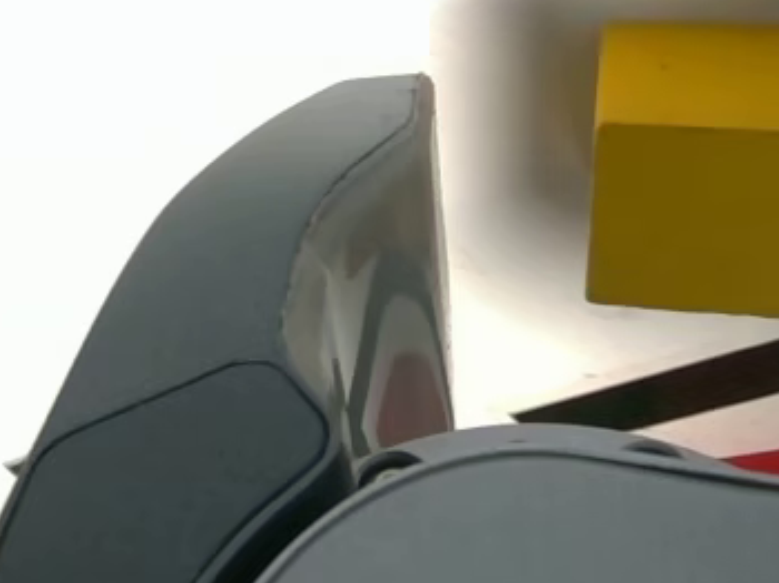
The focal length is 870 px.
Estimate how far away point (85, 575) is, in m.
0.062
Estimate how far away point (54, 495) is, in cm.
6.8
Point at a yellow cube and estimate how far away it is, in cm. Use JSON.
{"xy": [724, 127], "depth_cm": 13.6}
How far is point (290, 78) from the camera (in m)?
0.199
